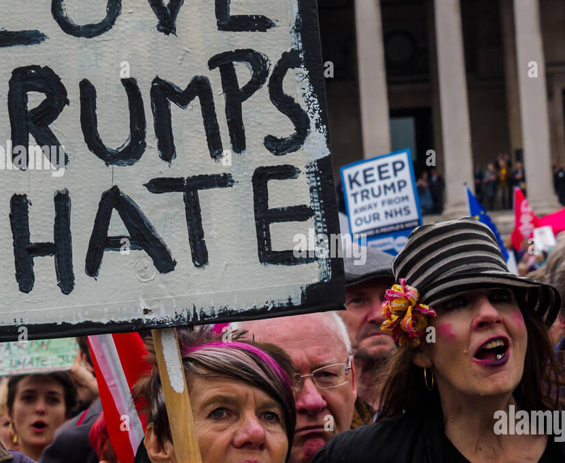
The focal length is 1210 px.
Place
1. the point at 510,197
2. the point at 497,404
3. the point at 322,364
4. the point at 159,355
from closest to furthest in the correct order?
the point at 159,355 < the point at 497,404 < the point at 322,364 < the point at 510,197

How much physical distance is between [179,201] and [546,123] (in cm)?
3869

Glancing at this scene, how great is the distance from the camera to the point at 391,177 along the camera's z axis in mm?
12122

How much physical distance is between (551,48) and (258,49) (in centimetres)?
4344

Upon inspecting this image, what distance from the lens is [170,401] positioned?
2.71 m

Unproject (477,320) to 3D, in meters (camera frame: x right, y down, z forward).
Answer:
(0.54, 0.24, 3.31)

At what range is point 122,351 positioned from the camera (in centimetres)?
424

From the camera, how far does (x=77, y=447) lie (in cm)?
525

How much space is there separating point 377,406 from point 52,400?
124 inches

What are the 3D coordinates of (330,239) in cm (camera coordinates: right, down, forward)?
(11, 2, 285)

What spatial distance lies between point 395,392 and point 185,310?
1.01 metres

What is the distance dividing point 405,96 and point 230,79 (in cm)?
4307

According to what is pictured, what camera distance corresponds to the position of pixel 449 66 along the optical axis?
133 ft

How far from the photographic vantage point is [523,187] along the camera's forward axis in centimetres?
3984

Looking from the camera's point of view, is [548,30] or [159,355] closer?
[159,355]

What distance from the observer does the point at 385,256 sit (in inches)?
226

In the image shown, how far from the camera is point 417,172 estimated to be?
4443 centimetres

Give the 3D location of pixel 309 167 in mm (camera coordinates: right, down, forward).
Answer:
(63, -151, 2869)

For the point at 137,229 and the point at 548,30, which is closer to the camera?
the point at 137,229

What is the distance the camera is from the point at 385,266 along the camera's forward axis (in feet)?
18.0

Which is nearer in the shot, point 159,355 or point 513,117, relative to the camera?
point 159,355

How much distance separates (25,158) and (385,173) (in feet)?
31.2

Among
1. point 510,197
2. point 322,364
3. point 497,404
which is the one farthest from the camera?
point 510,197
